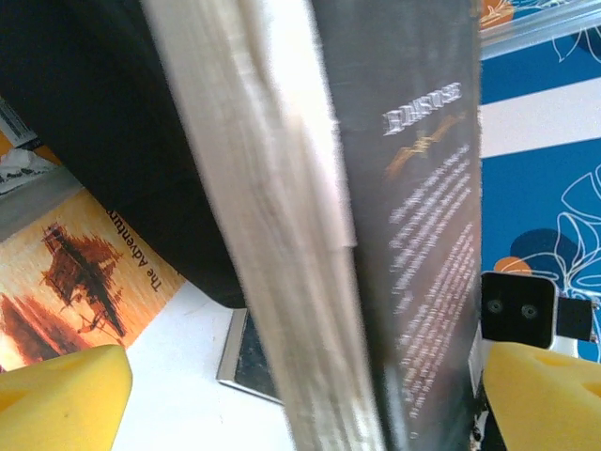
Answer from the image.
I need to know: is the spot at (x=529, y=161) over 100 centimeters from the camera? no
